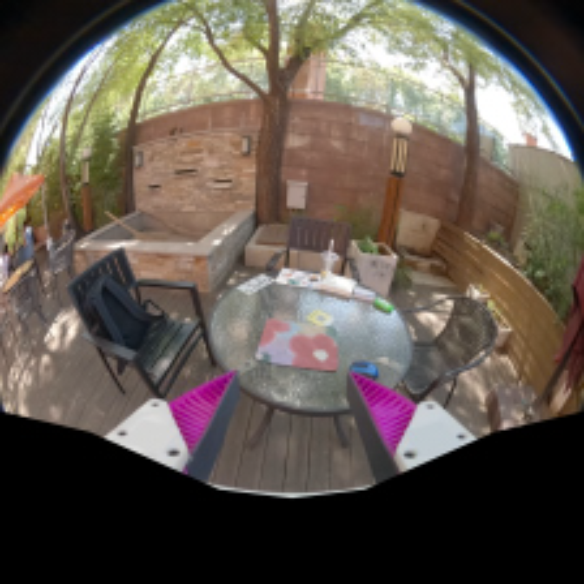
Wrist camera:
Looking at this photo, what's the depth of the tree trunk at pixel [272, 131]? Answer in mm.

2749 millimetres.

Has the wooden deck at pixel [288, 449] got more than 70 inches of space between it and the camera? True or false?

False.

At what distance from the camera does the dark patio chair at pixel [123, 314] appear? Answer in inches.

37.3 inches.

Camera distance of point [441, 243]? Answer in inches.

130.0 inches.

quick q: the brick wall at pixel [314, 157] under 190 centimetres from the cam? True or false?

False.

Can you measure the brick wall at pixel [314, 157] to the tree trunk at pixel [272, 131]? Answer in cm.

82.9 centimetres.

